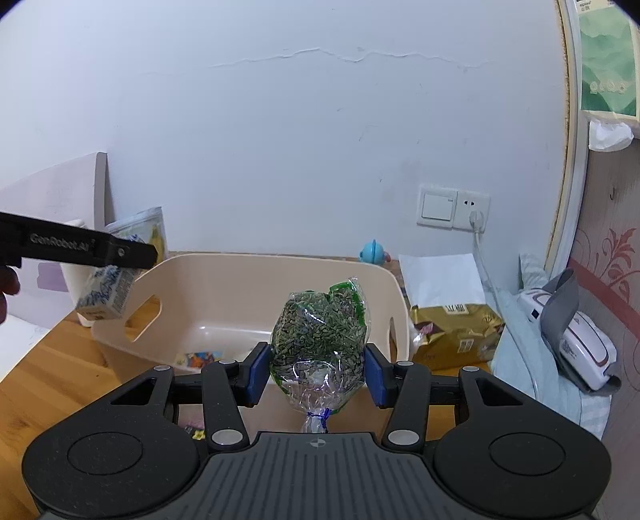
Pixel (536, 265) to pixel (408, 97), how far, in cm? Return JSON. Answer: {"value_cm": 50.3}
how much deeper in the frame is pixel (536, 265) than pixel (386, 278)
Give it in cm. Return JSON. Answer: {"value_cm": 27.5}
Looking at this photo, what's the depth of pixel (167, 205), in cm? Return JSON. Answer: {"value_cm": 64.1}
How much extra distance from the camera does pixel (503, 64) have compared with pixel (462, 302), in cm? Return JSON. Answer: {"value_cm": 6.1}
